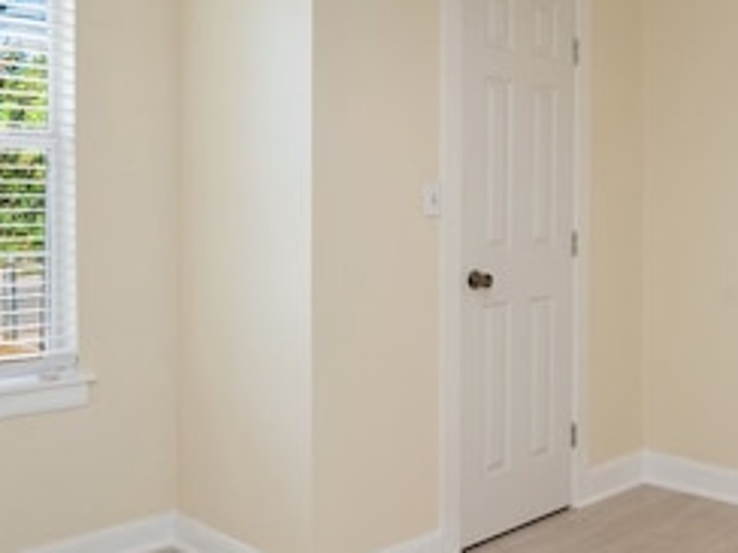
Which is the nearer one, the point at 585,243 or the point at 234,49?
the point at 234,49

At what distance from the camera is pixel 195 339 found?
3326 mm

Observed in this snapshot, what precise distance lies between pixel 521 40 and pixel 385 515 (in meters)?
1.73

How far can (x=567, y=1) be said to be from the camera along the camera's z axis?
3397 millimetres

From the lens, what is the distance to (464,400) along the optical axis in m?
3.18

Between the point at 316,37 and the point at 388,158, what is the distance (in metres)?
0.45

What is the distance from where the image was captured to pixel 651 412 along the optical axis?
12.7ft

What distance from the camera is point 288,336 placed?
286 cm

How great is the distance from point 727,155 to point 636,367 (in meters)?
1.01

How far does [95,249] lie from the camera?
3213 mm

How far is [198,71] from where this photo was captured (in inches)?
127

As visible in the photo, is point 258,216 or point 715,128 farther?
point 715,128

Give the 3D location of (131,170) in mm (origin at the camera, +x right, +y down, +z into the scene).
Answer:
(-780, -372, 3258)

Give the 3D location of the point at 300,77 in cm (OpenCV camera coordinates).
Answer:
(-19, -60, 275)

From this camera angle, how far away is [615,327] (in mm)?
3756

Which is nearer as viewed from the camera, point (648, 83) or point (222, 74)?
point (222, 74)

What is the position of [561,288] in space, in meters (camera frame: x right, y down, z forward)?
(0.77, 0.05, 3.51)

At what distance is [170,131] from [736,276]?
224 cm

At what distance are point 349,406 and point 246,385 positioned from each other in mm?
386

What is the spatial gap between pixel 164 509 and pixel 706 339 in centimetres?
217

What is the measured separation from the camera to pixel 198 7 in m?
3.21
